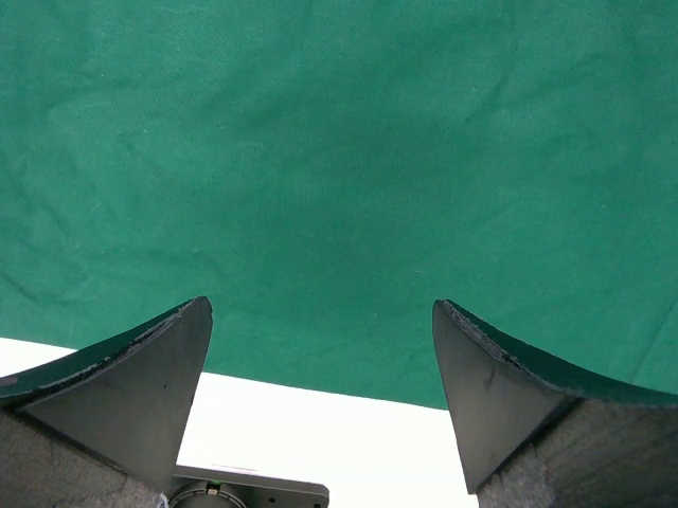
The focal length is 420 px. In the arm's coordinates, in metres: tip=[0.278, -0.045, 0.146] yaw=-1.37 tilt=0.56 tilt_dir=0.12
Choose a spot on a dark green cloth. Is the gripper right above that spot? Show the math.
Dark green cloth: at (325, 168)
Going straight down, the gripper lands at: (322, 219)
Error right in the picture: about 0.002 m
Error up in the picture: about 0.033 m
Picture right, in the arm's axes = (cos(yaw), sin(yaw)) = (cos(-1.37), sin(-1.37)) = (0.199, -0.980)
Picture up, in the arm's axes = (-sin(yaw), cos(yaw)) = (0.980, 0.199)
Move = error right * picture right + error up * picture up = 0.002 * (0.199, -0.980) + 0.033 * (0.980, 0.199) = (0.033, 0.005) m
Target = tip + move = (0.278, -0.045) + (0.033, 0.005) = (0.311, -0.040) m
Length of the move = sqrt(0.033^2 + 0.005^2) = 0.033 m
Lined up (within 0.02 m)? 0.033 >= 0.02, so no
